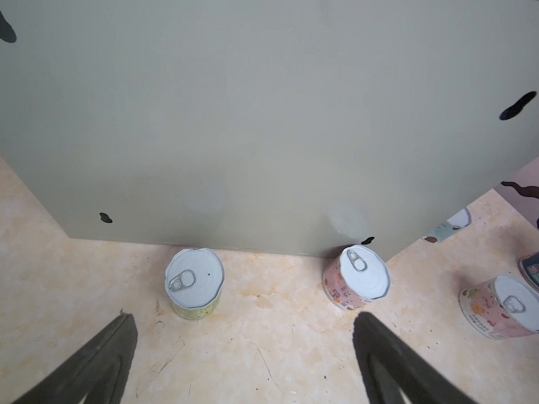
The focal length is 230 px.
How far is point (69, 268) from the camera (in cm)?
33.2
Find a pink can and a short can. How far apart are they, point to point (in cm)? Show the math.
Pink can: at (503, 308), depth ≈ 32.9 cm
Short can: at (196, 271), depth ≈ 29.6 cm
Offset across the image ≈ 43.7 cm
Depth offset = 32.9 − 29.6 = 3.3 cm
Total distance = √(offset across the image² + depth offset²) = √(43.7² + 3.3²) = 43.8 cm
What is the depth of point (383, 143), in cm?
21.2
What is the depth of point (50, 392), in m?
0.057
